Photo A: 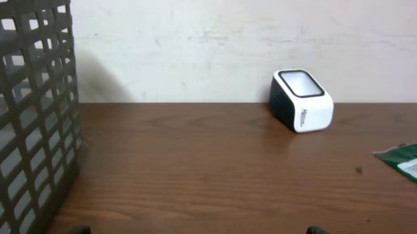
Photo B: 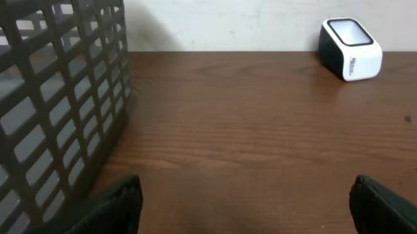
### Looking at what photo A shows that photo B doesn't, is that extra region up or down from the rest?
Up.

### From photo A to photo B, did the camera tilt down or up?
Down.

